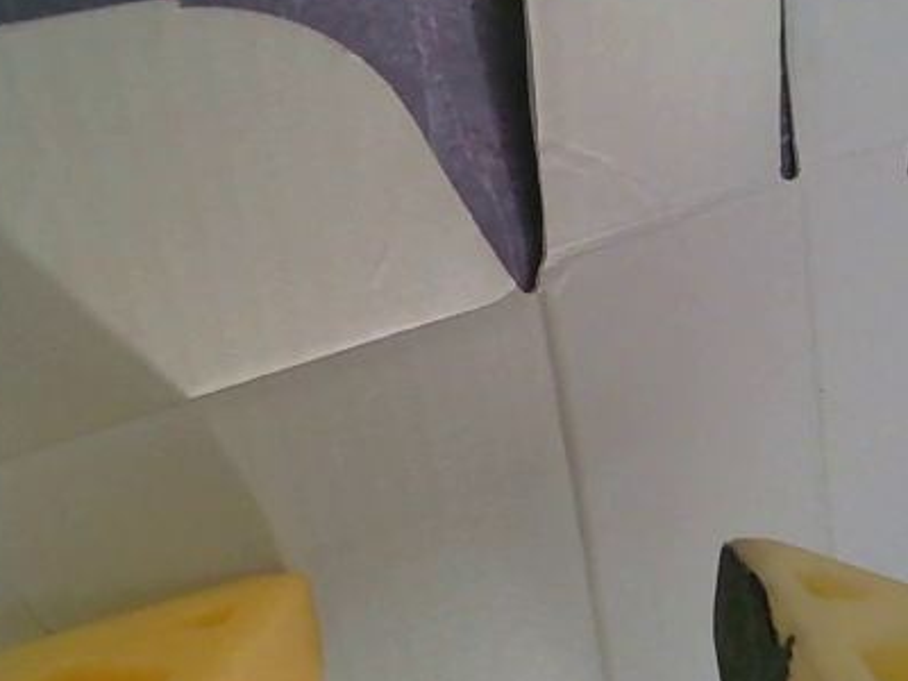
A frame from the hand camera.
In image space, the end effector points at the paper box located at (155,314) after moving up.
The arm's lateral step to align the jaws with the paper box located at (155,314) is 3.4 centimetres to the left.
